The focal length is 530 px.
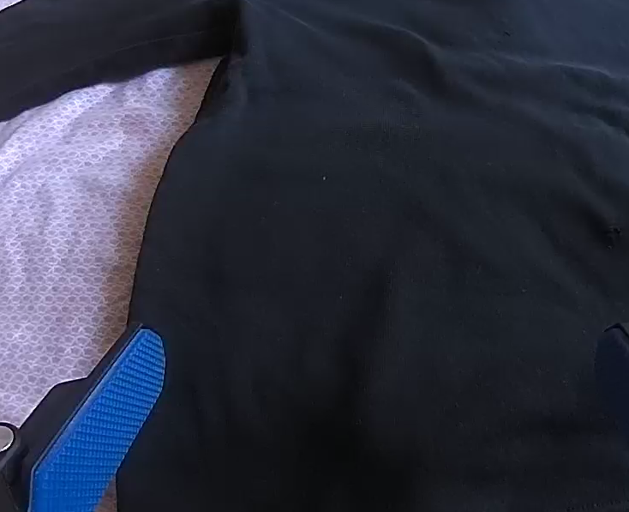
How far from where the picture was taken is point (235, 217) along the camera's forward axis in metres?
0.211

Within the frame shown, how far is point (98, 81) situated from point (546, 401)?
278 millimetres

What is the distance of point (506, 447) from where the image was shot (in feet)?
0.532

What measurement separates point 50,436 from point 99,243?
6.16 inches

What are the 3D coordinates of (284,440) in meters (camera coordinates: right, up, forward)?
(-0.011, -0.063, 0.172)

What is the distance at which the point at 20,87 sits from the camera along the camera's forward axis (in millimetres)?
274

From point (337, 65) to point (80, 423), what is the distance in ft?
0.740

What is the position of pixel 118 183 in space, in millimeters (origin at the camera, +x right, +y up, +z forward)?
(-93, 32, 236)

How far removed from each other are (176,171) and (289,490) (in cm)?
13.5

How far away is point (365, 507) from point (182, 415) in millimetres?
69

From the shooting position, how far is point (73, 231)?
223 millimetres

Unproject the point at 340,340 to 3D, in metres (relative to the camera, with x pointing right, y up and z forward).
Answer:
(0.009, -0.030, 0.186)

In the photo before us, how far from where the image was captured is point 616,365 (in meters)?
0.094

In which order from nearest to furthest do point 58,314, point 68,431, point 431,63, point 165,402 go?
point 68,431 → point 165,402 → point 58,314 → point 431,63

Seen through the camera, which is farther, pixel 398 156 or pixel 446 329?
pixel 398 156

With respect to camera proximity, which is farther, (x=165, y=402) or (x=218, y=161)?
(x=218, y=161)

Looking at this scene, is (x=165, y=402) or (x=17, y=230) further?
(x=17, y=230)

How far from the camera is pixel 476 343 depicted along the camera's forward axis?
7.12 inches

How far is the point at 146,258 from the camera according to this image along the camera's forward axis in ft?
0.663

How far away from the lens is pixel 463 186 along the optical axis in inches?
8.44

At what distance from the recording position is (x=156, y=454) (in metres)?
0.172

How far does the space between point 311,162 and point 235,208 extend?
0.129ft

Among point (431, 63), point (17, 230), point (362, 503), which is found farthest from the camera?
point (431, 63)
